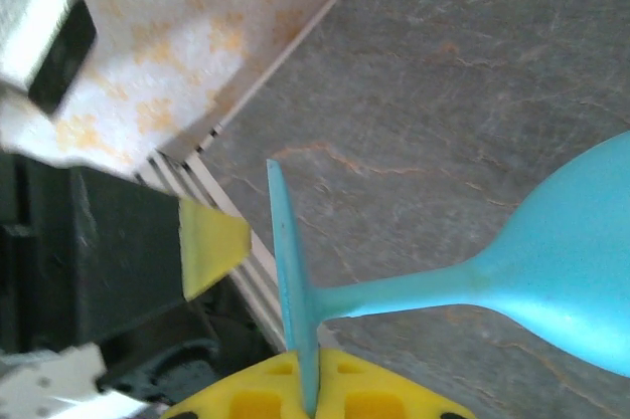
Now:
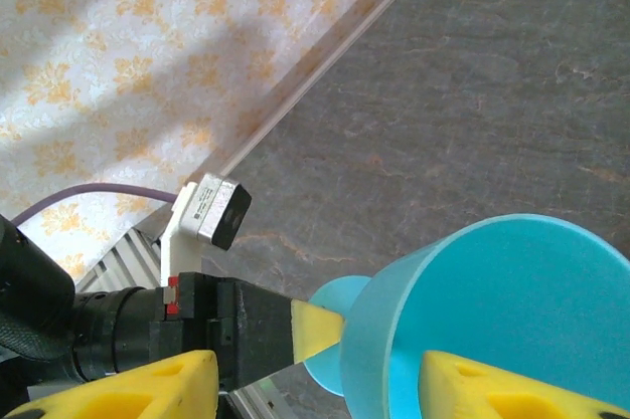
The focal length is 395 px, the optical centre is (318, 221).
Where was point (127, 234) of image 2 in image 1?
[152, 159]
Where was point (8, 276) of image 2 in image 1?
moved
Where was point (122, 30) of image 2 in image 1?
out of view
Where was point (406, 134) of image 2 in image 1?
[491, 12]
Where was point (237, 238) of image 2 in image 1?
[273, 155]
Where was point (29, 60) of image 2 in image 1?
out of view
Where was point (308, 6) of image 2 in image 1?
out of view
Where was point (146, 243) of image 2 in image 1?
[174, 170]
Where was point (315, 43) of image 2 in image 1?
out of view
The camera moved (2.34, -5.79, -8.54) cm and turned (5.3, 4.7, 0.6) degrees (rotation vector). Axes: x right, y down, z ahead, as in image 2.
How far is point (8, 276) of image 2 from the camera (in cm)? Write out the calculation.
Same point in image 1: it moved, so can't triangulate
Depth ~ 17.8 cm
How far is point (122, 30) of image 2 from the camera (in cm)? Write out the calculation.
Same point in image 1: out of view, so can't triangulate
Depth ~ 45.5 cm
